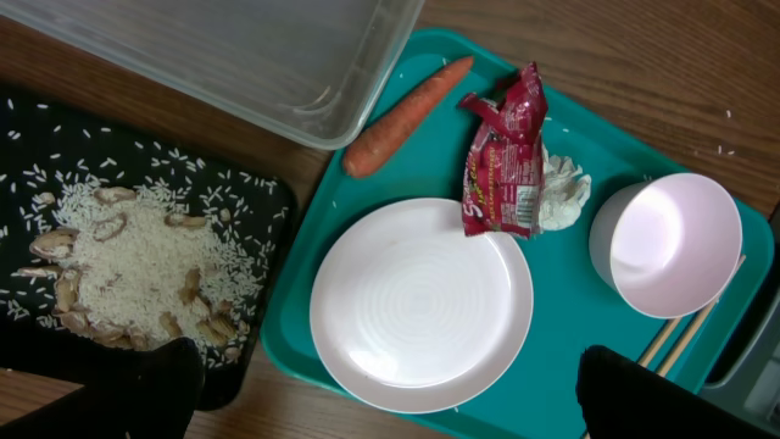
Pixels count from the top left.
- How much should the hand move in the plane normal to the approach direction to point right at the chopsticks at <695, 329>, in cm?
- In the end effector's frame, pointing the fingers straight at the chopsticks at <695, 329> calls for a shift of 29.9 cm to the right and 19.2 cm down.
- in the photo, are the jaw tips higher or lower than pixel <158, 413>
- The jaw tips are higher in the photo.
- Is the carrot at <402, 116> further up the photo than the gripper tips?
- Yes.
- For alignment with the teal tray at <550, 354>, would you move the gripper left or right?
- Easy: right.
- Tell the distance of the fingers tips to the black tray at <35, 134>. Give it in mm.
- Estimated at 332 mm.
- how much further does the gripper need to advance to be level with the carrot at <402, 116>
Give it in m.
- 0.227 m.
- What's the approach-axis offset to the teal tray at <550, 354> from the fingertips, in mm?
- It's 210 mm.
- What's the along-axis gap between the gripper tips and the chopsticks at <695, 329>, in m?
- Approx. 0.228 m.
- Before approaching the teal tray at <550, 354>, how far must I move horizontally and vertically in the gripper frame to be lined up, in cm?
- Aligning the claw with the teal tray at <550, 354> in the gripper's frame takes 15.2 cm to the right and 20.6 cm down.
